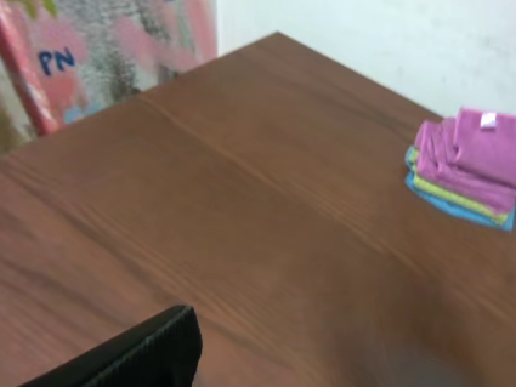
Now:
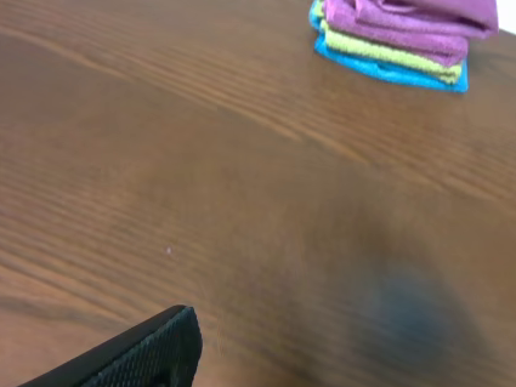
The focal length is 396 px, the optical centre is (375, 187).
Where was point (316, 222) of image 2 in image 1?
[386, 314]
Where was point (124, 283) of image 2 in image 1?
[274, 330]
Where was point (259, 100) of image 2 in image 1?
[362, 219]
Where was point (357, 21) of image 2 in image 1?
[437, 176]
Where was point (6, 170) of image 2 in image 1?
[221, 247]
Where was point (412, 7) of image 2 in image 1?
[476, 175]
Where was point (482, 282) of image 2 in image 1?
[489, 381]
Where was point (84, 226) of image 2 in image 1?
[256, 290]
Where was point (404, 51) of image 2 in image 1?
[467, 198]
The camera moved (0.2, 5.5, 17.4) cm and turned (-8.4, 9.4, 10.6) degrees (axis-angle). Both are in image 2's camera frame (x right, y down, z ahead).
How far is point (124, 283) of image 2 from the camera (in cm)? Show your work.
Same point in image 1: (274, 330)
Lens distortion: small
Without the rotation = (274, 330) rotated by (8.4, -9.4, -10.6) degrees = (231, 295)
Shift in x = 231 − 124 = 107 px
Pixels from centre = 231 − 375 = -144 px
Depth = (focal length × move right − pixels from centre × move ahead) ÷ shift = (396 × 0.2 − (-144) × 17.4) ÷ 107 = (79.2 − (-2505.6)) ÷ 107 = 2584.8 ÷ 107 = 24.2 cm
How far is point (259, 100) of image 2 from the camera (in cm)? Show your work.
Same point in image 1: (362, 219)
Lens distortion: small
Without the rotation = (362, 219) rotated by (8.4, -9.4, -10.6) degrees = (297, 169)
Shift in y = 169 − 100 = 69 px
Pixels from centre = 169 − 187 = -18 px
Depth = (focal length × move down − pixels from centre × move ahead) ÷ shift = (396 × 5.5 − (-18) × 17.4) ÷ 69 = (2178 − (-313.2)) ÷ 69 = 2491.2 ÷ 69 = 36.1 cm
